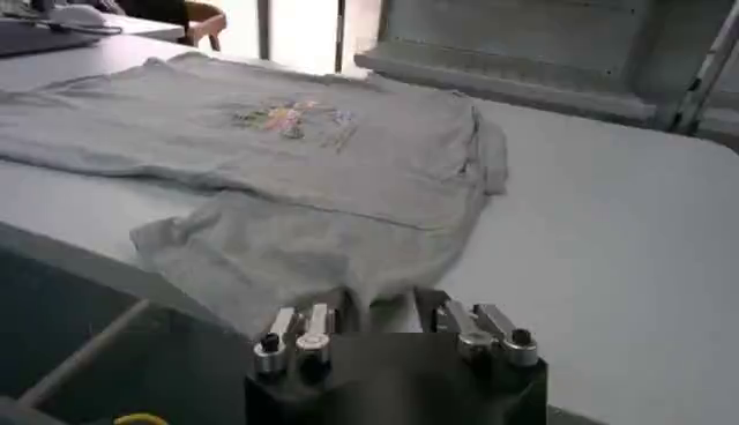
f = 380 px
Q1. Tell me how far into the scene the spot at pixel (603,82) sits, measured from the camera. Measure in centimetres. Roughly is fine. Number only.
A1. 125

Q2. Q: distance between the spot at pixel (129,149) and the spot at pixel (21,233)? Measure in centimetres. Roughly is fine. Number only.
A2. 14

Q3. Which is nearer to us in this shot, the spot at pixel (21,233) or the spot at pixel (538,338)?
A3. spot at pixel (538,338)

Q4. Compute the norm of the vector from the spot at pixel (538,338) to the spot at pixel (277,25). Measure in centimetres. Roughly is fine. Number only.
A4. 205

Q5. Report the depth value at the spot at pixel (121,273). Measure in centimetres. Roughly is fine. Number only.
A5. 24

